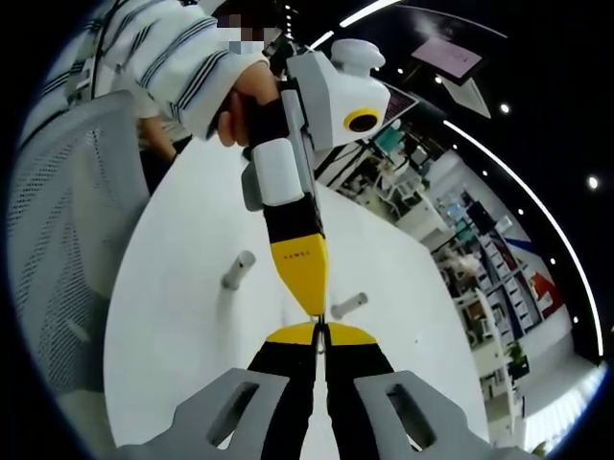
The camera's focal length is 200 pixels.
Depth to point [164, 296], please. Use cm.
About 17.1 cm from the camera.

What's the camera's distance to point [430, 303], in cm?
About 61.6 cm.

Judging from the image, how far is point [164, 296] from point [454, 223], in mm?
Roughly 4618 mm.

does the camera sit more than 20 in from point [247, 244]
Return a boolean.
False

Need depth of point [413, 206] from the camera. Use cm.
347.3 cm from the camera.

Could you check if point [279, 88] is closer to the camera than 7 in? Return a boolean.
True

